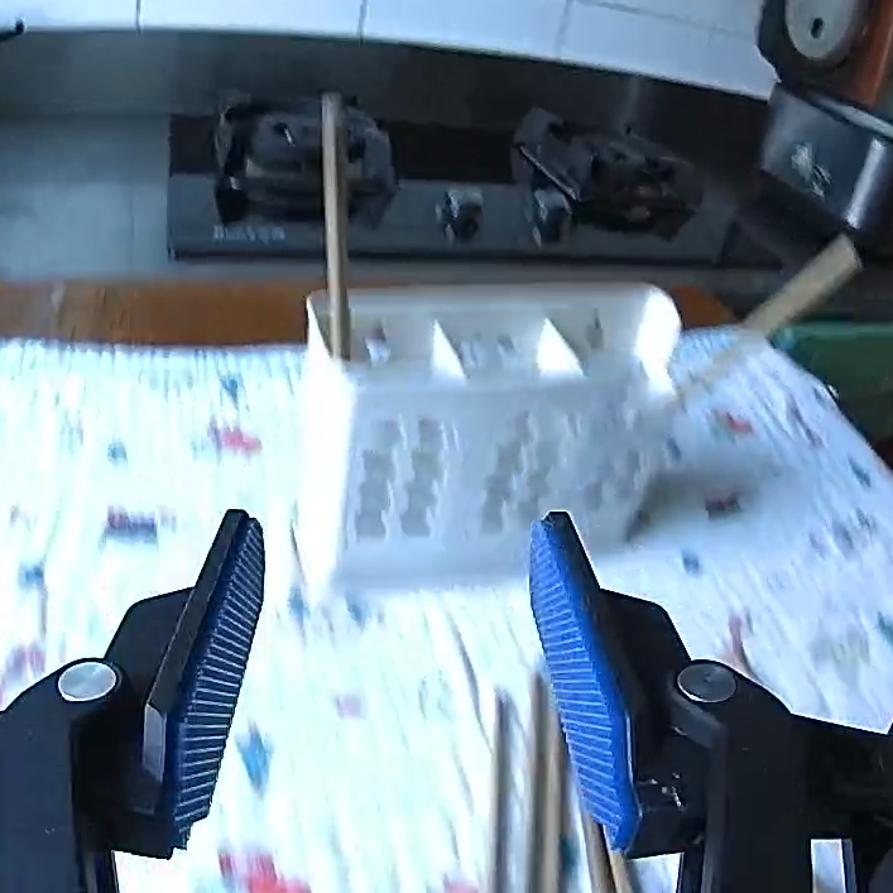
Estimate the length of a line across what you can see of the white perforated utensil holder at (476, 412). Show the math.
Actual size ≈ 15.1 cm
Opposite edges: (484, 286), (490, 575)
Size in pixels = √((490 − 484)² + (575 − 286)²) = 289 px
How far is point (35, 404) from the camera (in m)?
0.472
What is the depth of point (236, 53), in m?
1.039
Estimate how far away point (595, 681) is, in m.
0.080
